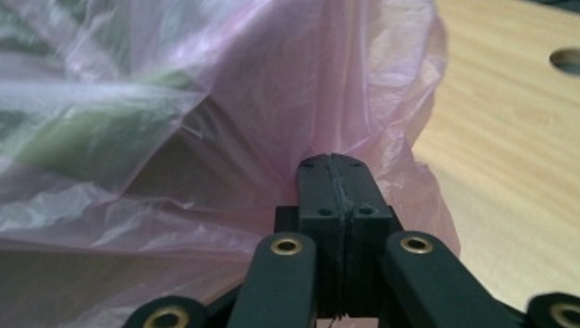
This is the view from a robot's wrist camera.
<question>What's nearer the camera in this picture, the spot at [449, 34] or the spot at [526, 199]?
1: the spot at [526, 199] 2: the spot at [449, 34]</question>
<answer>1: the spot at [526, 199]</answer>
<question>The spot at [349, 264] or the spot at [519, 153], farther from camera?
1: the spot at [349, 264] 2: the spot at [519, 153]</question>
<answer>2: the spot at [519, 153]</answer>
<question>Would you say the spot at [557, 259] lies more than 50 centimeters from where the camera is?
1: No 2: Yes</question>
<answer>1: No</answer>
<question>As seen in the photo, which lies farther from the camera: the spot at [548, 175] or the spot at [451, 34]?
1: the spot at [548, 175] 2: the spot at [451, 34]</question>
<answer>2: the spot at [451, 34]</answer>
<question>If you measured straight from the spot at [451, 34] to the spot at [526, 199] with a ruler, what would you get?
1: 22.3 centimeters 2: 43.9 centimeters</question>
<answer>1: 22.3 centimeters</answer>
